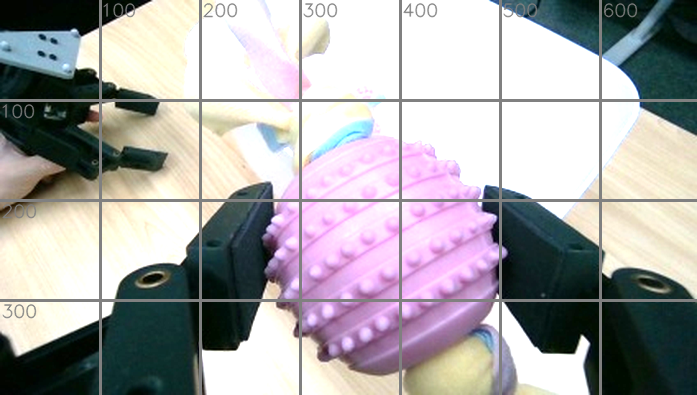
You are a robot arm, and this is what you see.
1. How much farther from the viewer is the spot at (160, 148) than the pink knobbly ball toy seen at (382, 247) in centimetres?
approximately 31.1 cm
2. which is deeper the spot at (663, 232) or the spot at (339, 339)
the spot at (663, 232)
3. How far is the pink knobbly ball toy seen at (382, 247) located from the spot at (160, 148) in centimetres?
approximately 38.0 cm
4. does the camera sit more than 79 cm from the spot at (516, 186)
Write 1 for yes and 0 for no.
0
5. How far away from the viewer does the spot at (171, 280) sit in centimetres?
approximately 6.4 cm
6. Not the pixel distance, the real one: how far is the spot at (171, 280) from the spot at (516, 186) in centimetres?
approximately 32.1 cm
